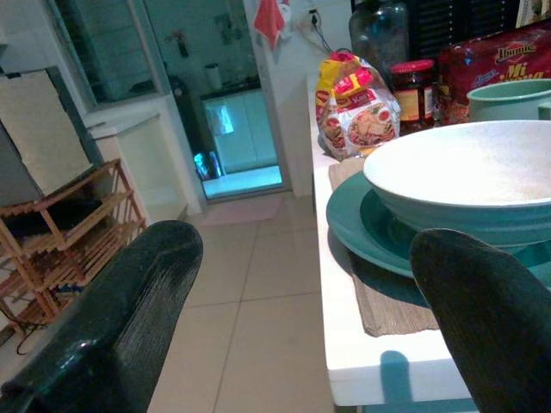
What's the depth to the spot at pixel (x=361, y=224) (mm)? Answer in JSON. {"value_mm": 292}
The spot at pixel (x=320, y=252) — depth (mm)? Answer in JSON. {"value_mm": 306}
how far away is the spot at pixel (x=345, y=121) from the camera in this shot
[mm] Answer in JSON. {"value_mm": 489}
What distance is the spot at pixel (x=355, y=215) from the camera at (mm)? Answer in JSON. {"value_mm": 303}
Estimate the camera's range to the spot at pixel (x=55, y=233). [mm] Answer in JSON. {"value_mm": 1227}
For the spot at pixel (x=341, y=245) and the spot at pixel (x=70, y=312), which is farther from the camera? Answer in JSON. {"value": "spot at pixel (x=341, y=245)"}
